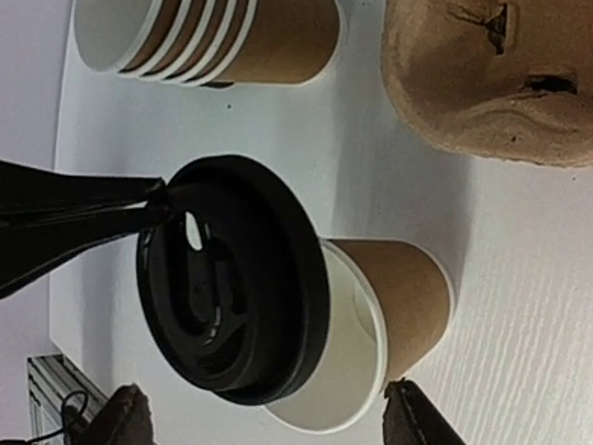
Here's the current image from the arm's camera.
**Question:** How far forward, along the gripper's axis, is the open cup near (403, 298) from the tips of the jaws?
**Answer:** 0.096 metres

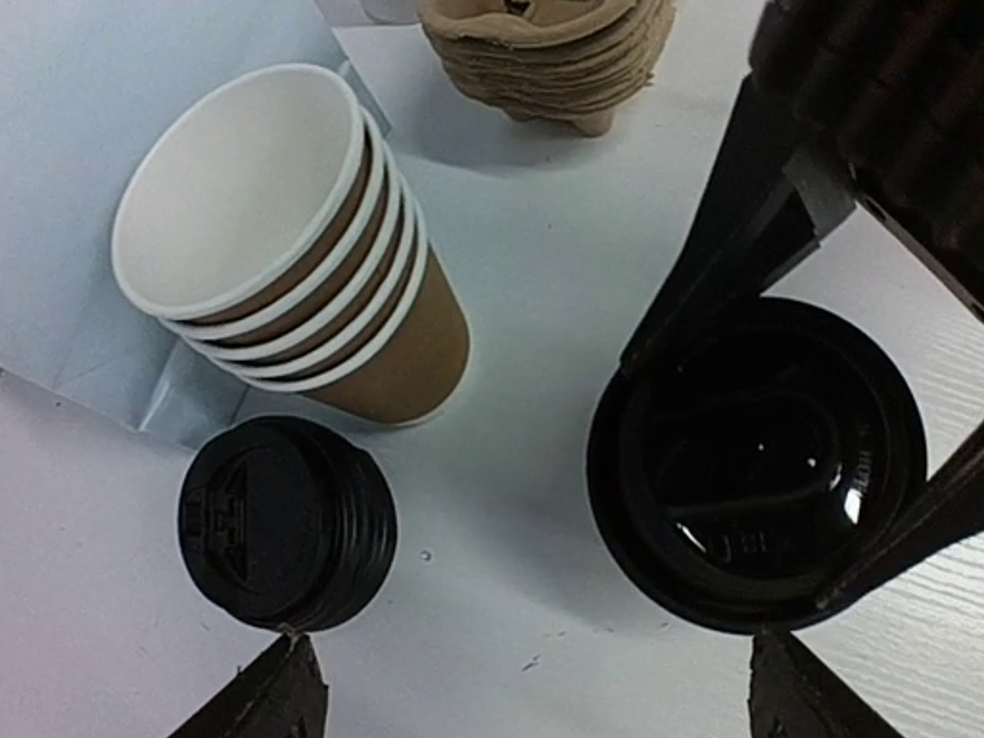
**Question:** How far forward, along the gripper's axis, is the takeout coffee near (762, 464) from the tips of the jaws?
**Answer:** 0.066 metres

